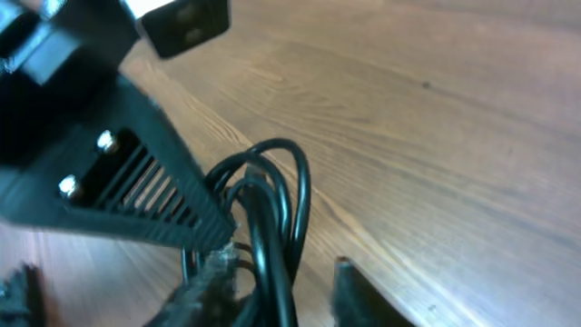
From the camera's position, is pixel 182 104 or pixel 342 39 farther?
pixel 182 104

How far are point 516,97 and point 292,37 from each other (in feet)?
1.26

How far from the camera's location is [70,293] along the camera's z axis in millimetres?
400

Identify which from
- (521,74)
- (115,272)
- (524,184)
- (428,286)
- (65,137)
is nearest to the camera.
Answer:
(65,137)

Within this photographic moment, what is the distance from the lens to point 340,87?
1.475 ft

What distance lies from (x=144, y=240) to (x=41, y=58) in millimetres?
73

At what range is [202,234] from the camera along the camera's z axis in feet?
0.42

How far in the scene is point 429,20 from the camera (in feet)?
1.54

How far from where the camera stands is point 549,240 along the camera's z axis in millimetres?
257

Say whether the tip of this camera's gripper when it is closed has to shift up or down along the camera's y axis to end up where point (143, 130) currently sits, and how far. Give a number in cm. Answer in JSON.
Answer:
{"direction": "up", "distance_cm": 4.7}

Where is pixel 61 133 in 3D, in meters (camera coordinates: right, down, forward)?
(-0.083, -0.011, 0.106)

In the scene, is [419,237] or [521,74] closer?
[419,237]

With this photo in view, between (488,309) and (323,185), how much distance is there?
0.645 ft

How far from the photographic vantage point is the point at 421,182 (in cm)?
32.5

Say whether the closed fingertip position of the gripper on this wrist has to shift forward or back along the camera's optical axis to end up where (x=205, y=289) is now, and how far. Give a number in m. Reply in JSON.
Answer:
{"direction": "back", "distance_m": 0.027}

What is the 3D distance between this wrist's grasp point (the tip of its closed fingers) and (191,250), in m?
0.05

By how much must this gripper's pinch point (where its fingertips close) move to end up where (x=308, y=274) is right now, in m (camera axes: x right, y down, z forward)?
(0.021, 0.084, 0.215)

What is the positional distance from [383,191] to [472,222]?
0.297 ft

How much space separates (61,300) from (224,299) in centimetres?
46.5

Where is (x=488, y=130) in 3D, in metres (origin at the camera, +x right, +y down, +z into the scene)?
(0.229, -0.036, 0.332)

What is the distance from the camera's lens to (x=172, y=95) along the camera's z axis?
0.60 m

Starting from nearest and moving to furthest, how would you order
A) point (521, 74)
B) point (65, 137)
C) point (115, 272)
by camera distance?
point (65, 137), point (521, 74), point (115, 272)

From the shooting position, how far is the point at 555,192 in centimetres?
27.6

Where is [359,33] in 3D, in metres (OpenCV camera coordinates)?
(0.125, -0.224, 0.510)

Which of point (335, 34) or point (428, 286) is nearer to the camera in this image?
point (428, 286)

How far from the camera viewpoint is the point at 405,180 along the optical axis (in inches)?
13.08

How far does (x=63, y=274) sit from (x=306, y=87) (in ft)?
1.50
